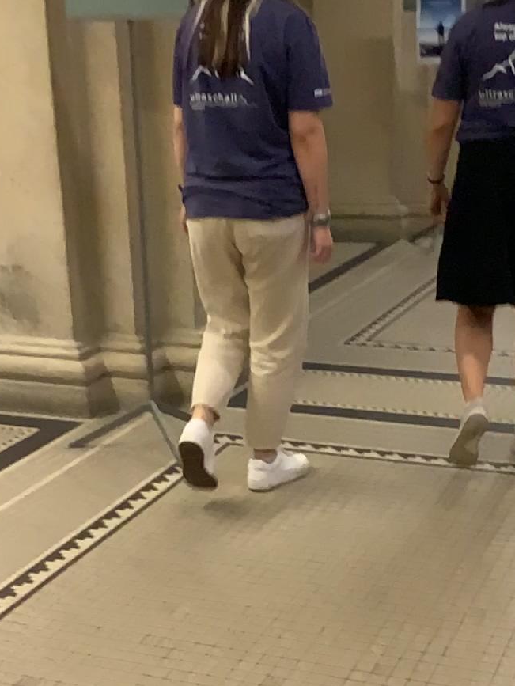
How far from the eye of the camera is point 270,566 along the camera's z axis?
135 inches

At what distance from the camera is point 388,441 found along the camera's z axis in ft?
14.4

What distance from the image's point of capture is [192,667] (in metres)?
2.90

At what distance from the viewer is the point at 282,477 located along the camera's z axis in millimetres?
4039

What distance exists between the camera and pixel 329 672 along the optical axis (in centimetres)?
285

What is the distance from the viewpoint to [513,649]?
292cm

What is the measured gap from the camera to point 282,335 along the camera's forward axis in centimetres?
382

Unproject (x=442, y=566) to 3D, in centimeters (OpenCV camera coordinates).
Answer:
(50, 61, 339)

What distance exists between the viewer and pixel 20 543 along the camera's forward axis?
143 inches

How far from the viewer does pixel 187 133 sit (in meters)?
3.66
